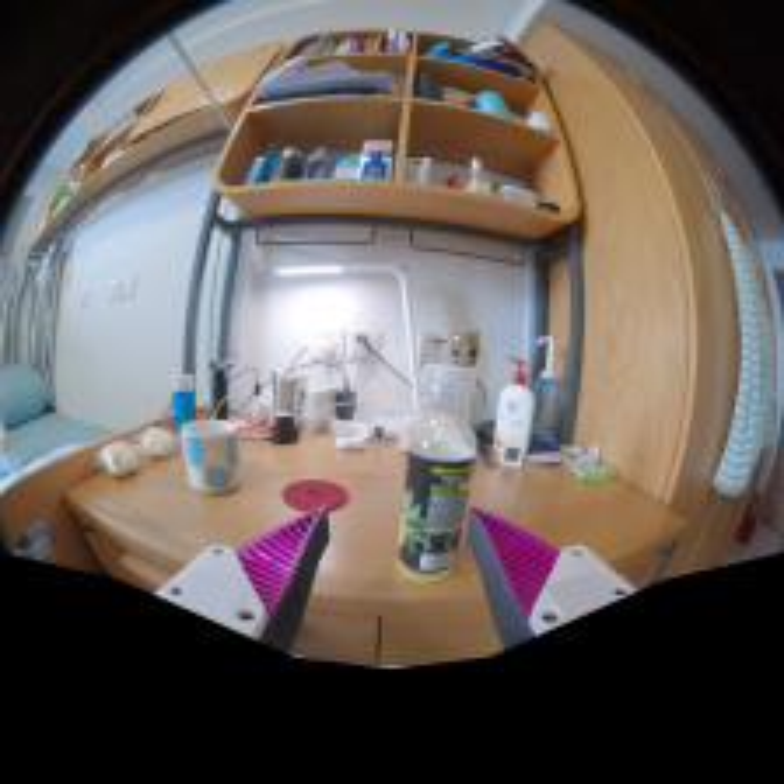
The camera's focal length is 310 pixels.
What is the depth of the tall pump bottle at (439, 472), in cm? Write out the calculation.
Actual size ≈ 4.9 cm
Edge pixels: (406, 469), (472, 476)
Size in pixels = √((472 − 406)² + (476 − 469)²) = 66 px
Distance = focal length × actual size / size in pixels = 310 × 4.9 / 66 = 23.0 cm
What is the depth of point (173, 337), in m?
0.755
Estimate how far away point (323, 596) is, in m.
0.199
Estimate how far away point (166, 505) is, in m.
0.268
